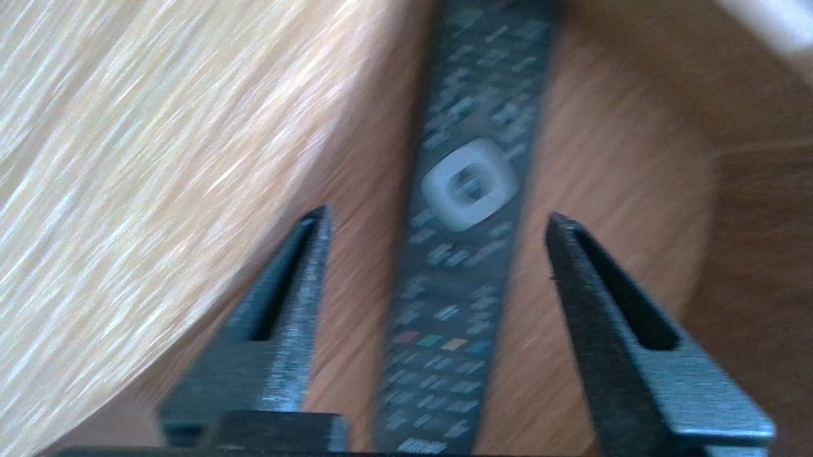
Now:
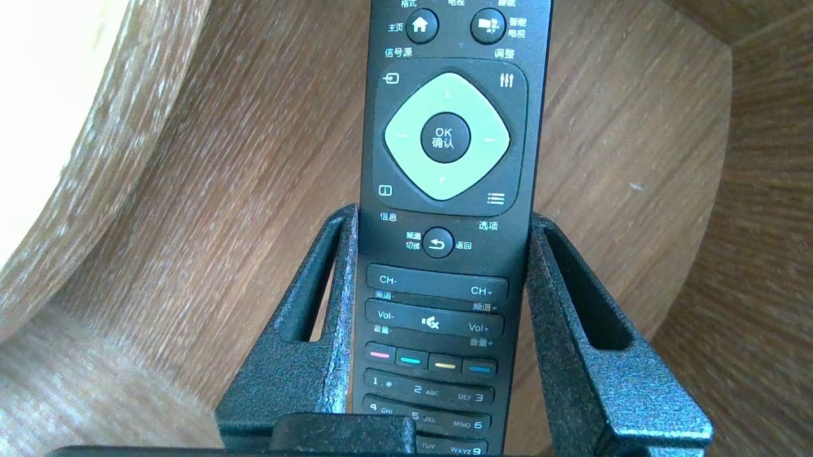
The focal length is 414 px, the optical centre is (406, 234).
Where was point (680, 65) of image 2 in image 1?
[676, 162]
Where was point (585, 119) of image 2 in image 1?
[599, 200]
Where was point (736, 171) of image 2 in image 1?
[718, 253]
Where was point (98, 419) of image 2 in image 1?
out of view
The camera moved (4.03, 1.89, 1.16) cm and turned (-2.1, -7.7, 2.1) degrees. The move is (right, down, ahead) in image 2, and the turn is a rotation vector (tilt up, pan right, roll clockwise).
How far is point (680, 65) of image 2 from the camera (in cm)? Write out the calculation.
In image 1: (676, 162)
Lens distortion: small
Corrected for the turn = (676, 162) rotated by (2.1, 7.7, -2.1) degrees = (763, 126)
Disparity in x = 763 − 680 = 83 px
Pixels from centre = 763 − 406 = 357 px
Depth = (focal length × move right − pixels from centre × move ahead) ÷ disparity = (414 × 4.03 − 357 × 1.16) ÷ 83 = (1668.42 − 414.12) ÷ 83 = 1254.3 ÷ 83 = 15.1 cm
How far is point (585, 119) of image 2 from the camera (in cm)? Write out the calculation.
In image 1: (599, 200)
Lens distortion: small
Corrected for the turn = (599, 200) rotated by (2.1, 7.7, -2.1) degrees = (671, 173)
Disparity in x = 671 − 585 = 86 px
Pixels from centre = 671 − 406 = 265 px
Depth = (focal length × move right − pixels from centre × move ahead) ÷ disparity = (414 × 4.03 − 265 × 1.16) ÷ 86 = (1668.42 − 307.4) ÷ 86 = 1361.02 ÷ 86 = 15.8 cm
